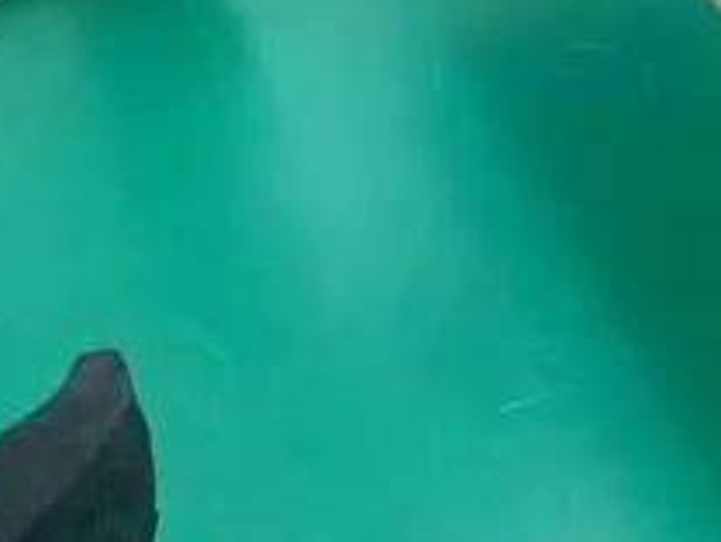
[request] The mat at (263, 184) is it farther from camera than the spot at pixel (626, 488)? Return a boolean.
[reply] True
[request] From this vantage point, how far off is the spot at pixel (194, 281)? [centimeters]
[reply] 45.0 centimeters.
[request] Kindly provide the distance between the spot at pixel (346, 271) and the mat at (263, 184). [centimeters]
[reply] 5.9 centimeters.
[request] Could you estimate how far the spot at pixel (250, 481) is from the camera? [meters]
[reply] 0.395 meters.
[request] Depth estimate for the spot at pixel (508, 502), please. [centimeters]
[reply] 38.0 centimeters.
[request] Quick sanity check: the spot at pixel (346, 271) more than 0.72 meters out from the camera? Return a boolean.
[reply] False
